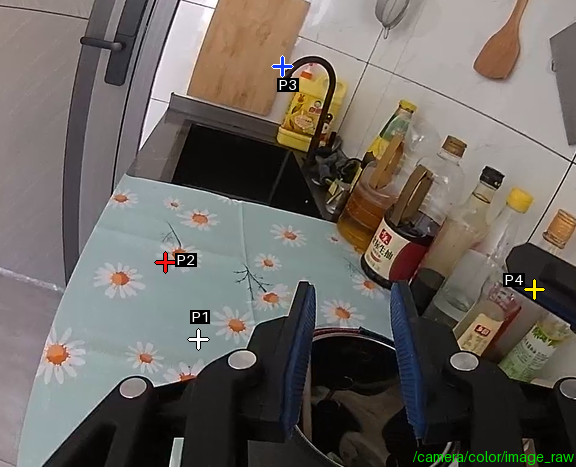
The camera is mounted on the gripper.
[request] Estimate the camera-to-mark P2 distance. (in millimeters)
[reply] 450 mm
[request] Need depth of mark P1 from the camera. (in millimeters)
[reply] 367 mm
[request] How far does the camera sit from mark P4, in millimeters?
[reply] 128 mm
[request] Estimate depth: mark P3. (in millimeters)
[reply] 960 mm
